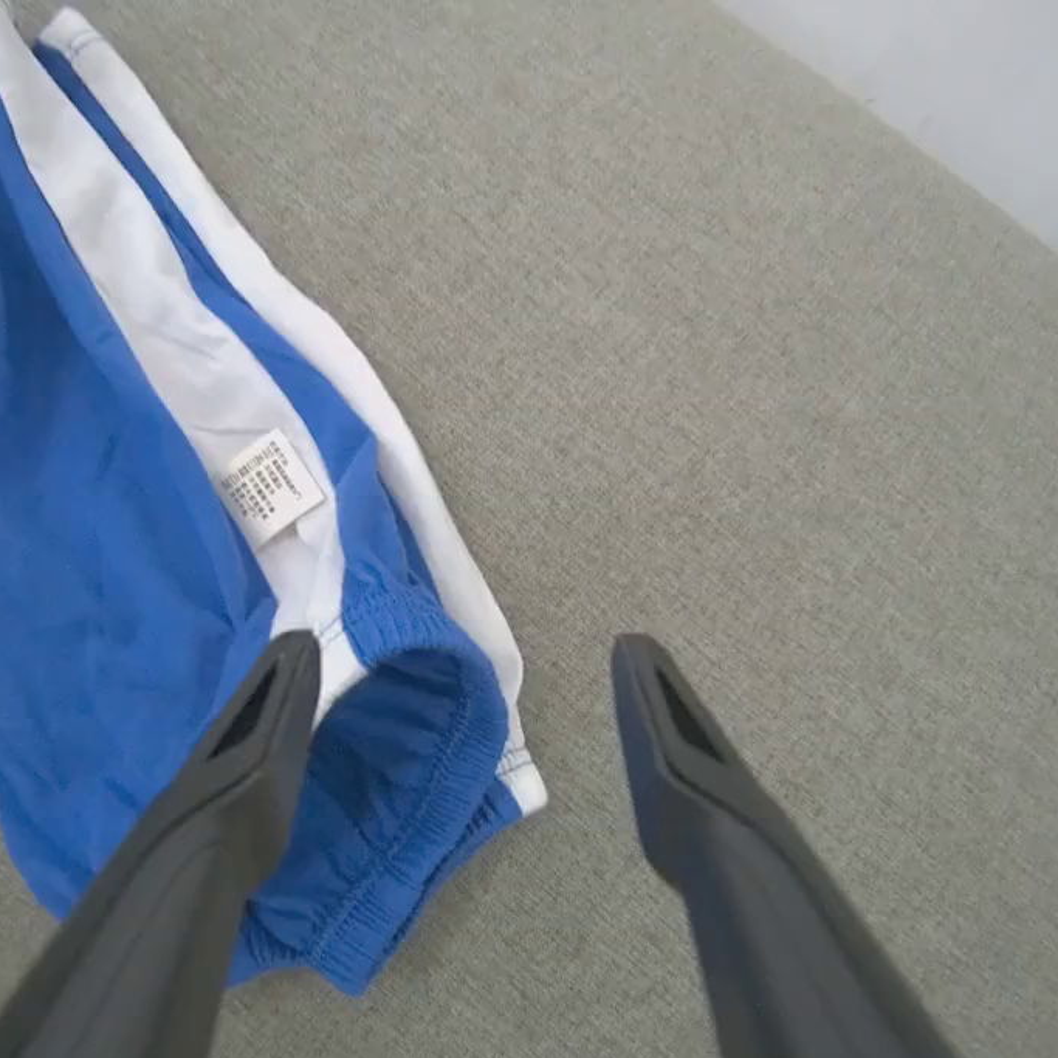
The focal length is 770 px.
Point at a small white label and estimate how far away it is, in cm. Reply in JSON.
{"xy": [271, 490], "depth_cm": 22.3}
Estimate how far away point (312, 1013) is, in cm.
21.5
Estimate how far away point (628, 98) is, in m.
0.32
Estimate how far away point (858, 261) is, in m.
0.31
